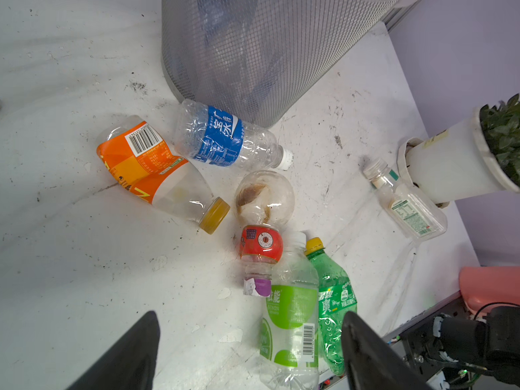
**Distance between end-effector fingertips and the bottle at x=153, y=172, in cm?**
20.8 centimetres.

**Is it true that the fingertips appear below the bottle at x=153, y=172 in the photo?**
Yes.

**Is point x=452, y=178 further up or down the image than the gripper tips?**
Up.

